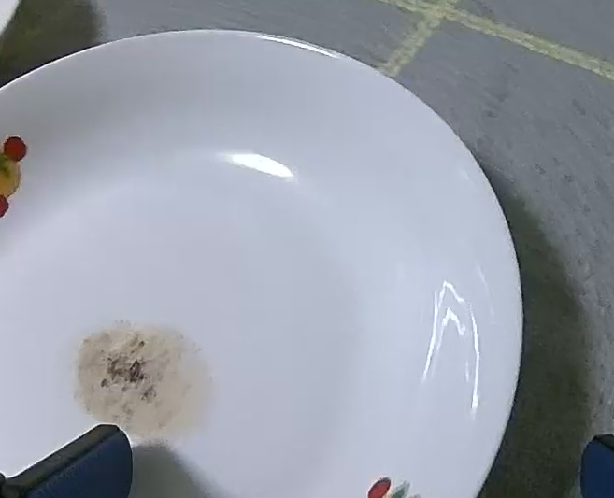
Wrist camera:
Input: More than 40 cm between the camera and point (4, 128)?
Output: no
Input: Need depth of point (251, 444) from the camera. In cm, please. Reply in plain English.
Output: About 15.1 cm from the camera.
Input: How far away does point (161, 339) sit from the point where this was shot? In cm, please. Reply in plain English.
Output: Somewhere near 17.0 cm.
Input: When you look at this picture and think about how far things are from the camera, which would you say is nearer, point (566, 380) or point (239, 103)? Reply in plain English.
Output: point (566, 380)
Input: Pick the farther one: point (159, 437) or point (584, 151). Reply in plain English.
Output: It's point (584, 151).
